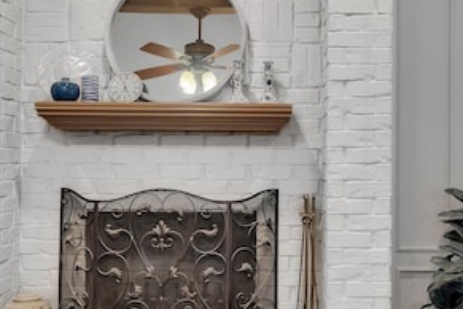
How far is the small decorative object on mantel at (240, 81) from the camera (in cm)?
298.6
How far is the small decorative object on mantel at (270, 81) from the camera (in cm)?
298.3
